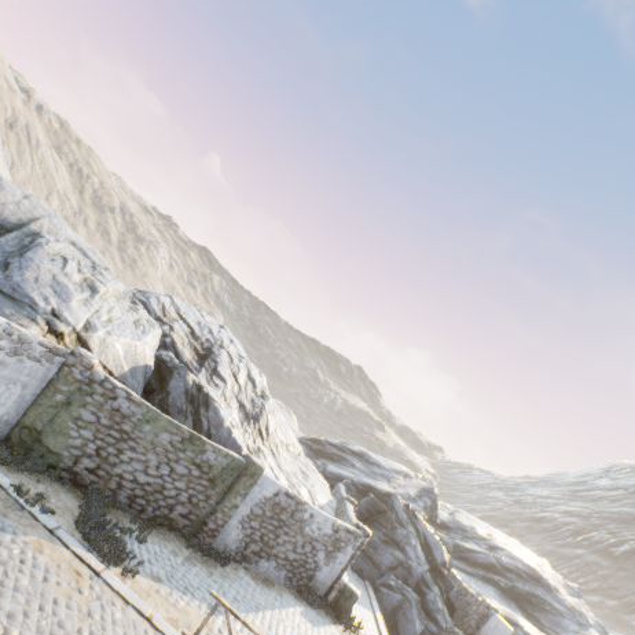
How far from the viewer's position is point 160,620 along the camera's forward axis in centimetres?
874

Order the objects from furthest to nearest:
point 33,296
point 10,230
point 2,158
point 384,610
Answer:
point 2,158, point 384,610, point 10,230, point 33,296

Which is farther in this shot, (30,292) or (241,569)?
(241,569)

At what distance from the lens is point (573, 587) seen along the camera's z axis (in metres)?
35.7

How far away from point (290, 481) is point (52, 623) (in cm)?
1503

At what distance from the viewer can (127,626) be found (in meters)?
8.01

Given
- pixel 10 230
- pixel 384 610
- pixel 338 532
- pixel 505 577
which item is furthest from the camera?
pixel 505 577

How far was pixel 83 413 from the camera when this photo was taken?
1124cm

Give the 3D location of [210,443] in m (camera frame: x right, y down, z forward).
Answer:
(-3.36, 3.95, 13.18)

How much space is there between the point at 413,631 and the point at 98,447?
18812 millimetres

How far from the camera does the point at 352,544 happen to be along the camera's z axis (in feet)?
54.0

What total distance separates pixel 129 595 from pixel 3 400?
571 centimetres

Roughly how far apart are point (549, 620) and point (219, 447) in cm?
2994

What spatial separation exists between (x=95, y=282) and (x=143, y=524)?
26.9 ft

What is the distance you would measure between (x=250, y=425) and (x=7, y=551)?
14017 mm

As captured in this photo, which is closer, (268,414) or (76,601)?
(76,601)

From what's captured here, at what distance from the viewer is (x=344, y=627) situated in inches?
610

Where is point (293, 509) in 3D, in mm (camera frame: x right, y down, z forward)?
(-896, 6759, 14952)

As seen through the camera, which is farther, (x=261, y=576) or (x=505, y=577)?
(x=505, y=577)

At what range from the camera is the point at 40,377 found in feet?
35.0

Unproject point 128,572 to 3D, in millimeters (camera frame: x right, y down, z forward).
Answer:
(-4388, 5919, 9403)

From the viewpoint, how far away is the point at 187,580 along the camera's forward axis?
11.0 metres

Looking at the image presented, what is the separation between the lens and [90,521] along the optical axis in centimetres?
999
